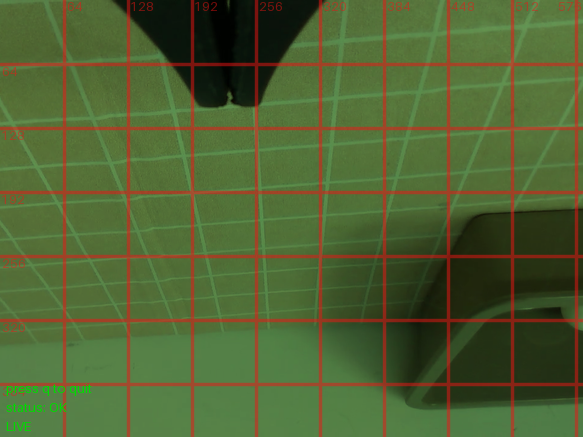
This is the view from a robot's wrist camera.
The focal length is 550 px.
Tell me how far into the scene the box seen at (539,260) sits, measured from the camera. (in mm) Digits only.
398
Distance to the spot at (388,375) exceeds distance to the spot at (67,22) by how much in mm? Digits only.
305
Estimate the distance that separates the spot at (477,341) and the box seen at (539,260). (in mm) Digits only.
192
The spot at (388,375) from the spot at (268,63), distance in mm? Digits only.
520
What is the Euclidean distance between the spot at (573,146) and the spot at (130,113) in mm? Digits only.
290
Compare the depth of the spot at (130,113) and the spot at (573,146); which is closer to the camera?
spot at (130,113)
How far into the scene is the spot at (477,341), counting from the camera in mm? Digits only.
565
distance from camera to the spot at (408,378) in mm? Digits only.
569
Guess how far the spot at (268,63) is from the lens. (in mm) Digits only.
95
